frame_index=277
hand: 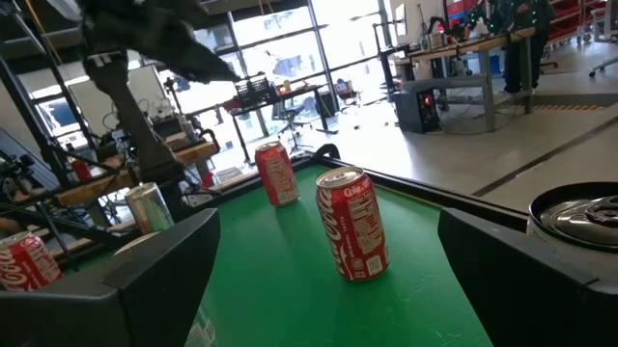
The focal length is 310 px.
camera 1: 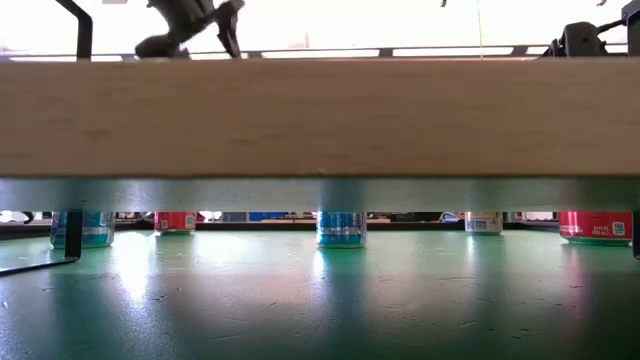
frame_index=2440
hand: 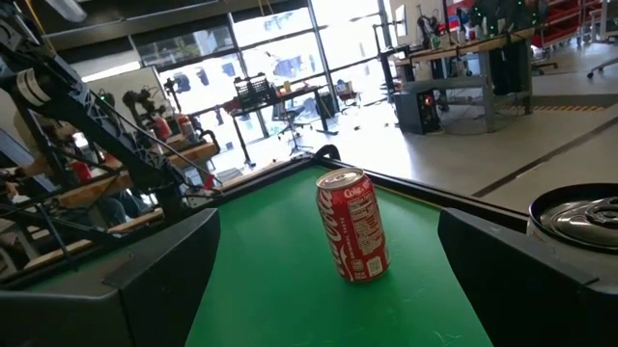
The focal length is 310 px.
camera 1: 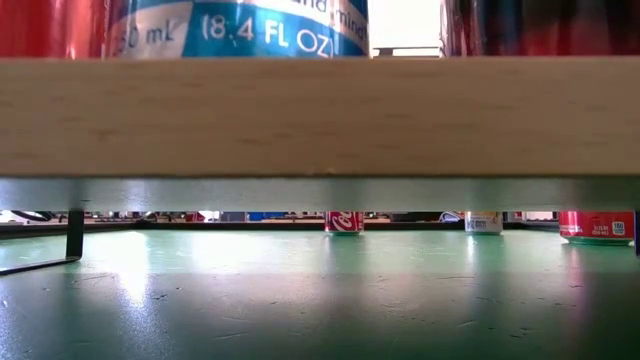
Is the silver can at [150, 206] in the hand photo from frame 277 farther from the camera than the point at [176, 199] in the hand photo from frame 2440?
Nope.

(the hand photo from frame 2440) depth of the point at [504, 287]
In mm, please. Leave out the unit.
84

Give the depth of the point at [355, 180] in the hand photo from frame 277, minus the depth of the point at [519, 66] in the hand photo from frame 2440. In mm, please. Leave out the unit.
-2832

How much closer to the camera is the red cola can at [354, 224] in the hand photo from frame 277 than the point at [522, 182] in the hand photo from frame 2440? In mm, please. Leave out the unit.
1634

